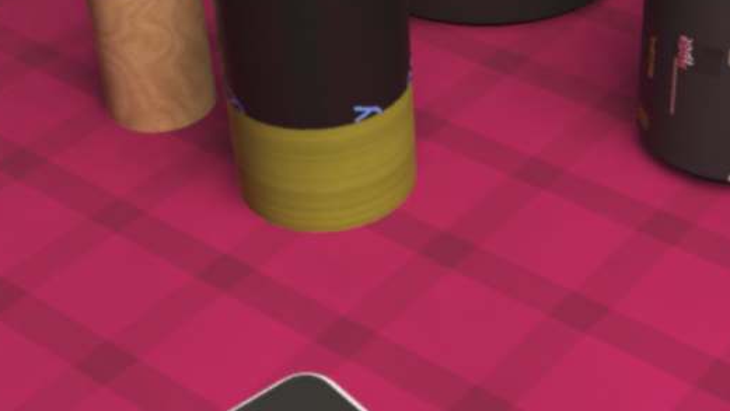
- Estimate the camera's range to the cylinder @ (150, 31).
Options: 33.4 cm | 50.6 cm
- 50.6 cm
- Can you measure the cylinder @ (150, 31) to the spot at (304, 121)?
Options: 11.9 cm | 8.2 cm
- 8.2 cm
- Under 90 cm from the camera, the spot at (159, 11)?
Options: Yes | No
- Yes
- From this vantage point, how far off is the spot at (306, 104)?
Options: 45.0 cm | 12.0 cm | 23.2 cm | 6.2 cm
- 45.0 cm
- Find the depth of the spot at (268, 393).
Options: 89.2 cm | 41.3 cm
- 41.3 cm
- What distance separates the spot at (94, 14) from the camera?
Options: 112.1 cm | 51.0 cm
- 51.0 cm
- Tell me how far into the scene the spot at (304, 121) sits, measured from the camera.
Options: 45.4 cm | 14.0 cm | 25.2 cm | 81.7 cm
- 45.4 cm
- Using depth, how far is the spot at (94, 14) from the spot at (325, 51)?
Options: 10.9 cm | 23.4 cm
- 10.9 cm
